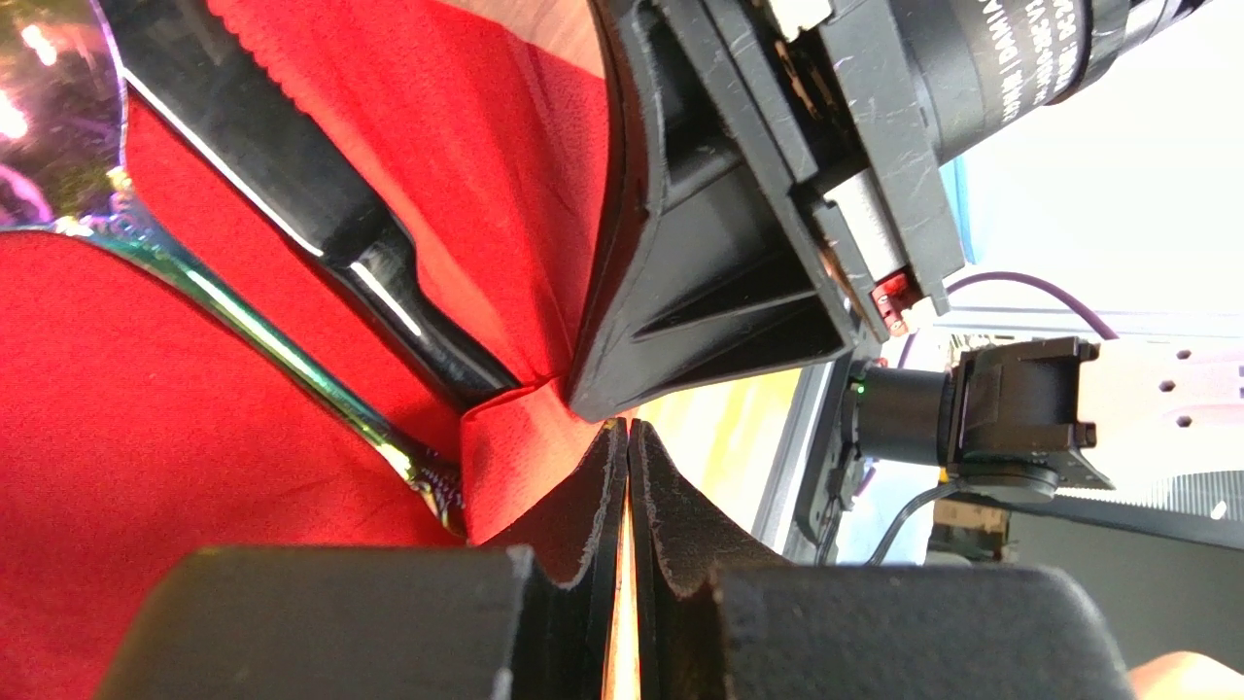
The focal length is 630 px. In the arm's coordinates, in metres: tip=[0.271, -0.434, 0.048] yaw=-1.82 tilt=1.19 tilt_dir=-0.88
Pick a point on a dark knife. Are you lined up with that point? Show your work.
Dark knife: pixel (293, 204)
Spot straight below the gripper: (535, 425)
Error right in the image ~ -0.063 m
Error up in the image ~ 0.047 m
Image right, in the arm's axes = (cos(yaw), sin(yaw)) = (cos(-1.82), sin(-1.82)) = (-0.247, -0.969)
Image up, in the arm's axes = (-sin(yaw), cos(yaw)) = (0.969, -0.247)
Move = error right * image right + error up * image up = -0.063 * (-0.247, -0.969) + 0.047 * (0.969, -0.247) = (0.061, 0.049) m
Target = tip + move = (0.271, -0.434) + (0.061, 0.049) = (0.332, -0.385) m
Length of the move = sqrt(0.061**2 + 0.049**2) = 0.078 m
Lined up (within 0.02 m)? 0.078 >= 0.02, so no
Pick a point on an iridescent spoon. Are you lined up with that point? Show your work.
Iridescent spoon: pixel (51, 117)
Spot straight below the gripper: (535, 425)
Error right in the image ~ -0.095 m
Error up in the image ~ 0.053 m
Image right, in the arm's axes = (cos(yaw), sin(yaw)) = (cos(-1.82), sin(-1.82)) = (-0.247, -0.969)
Image up, in the arm's axes = (-sin(yaw), cos(yaw)) = (0.969, -0.247)
Move = error right * image right + error up * image up = -0.095 * (-0.247, -0.969) + 0.053 * (0.969, -0.247) = (0.075, 0.079) m
Target = tip + move = (0.271, -0.434) + (0.075, 0.079) = (0.346, -0.355) m
Length of the move = sqrt(0.075**2 + 0.079**2) = 0.109 m
Lined up (within 0.02 m)? 0.109 >= 0.02, so no
